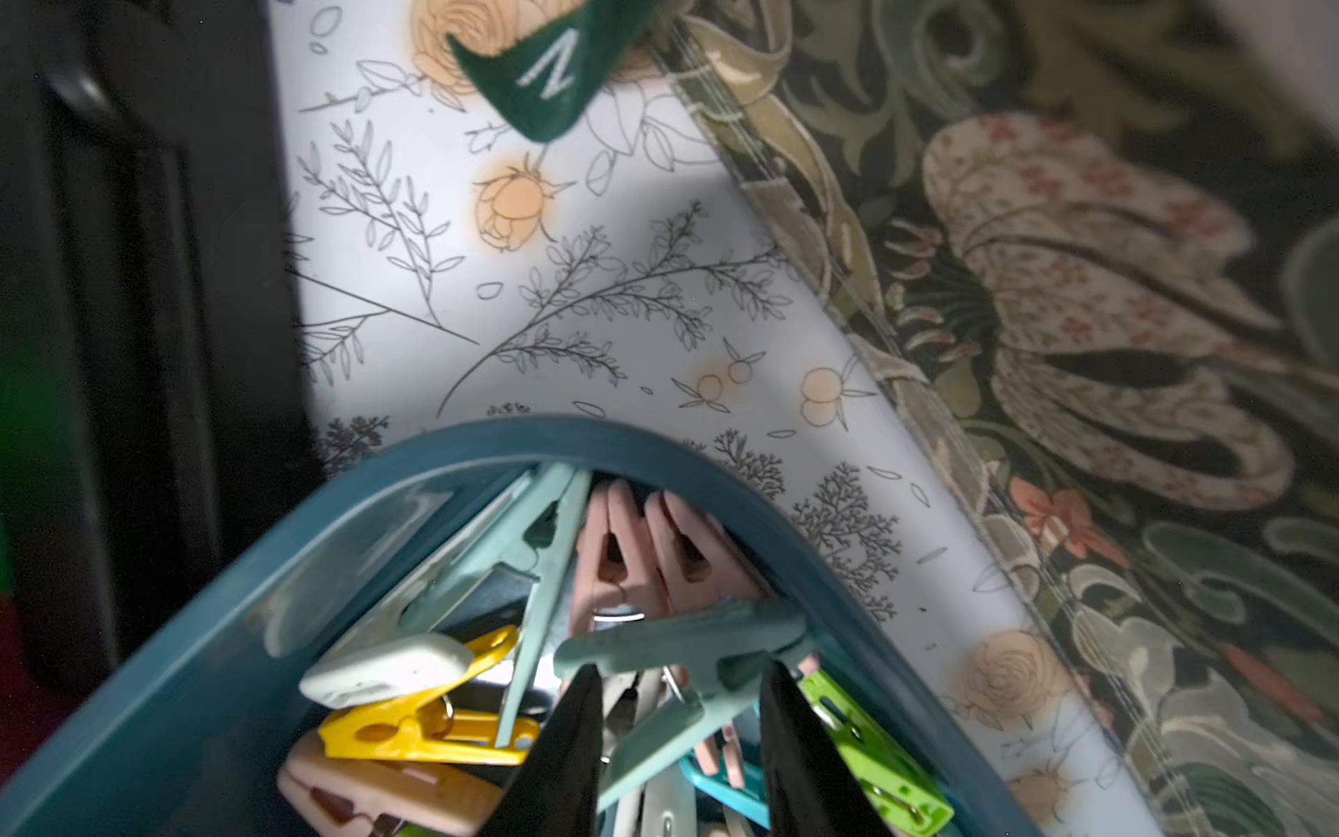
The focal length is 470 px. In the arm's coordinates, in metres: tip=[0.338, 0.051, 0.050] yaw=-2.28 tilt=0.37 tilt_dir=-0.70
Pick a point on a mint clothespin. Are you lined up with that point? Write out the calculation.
Mint clothespin: at (681, 637)
Going straight down, the gripper lands at: (679, 670)
Error right in the picture: about 0.001 m
Error up in the picture: about 0.007 m
Picture right, in the arm's axes = (cos(yaw), sin(yaw)) = (cos(-2.28), sin(-2.28)) = (-0.651, -0.759)
Picture up, in the arm's axes = (-sin(yaw), cos(yaw)) = (0.759, -0.651)
Move = error right * picture right + error up * picture up = 0.001 * (-0.651, -0.759) + 0.007 * (0.759, -0.651) = (0.005, -0.005) m
Goal = tip + move = (0.338, 0.051) + (0.005, -0.005) = (0.343, 0.046) m
Length of the move = sqrt(0.005^2 + (-0.005)^2) = 0.007 m
Lined up (within 0.02 m)? 0.007 < 0.02, so yes
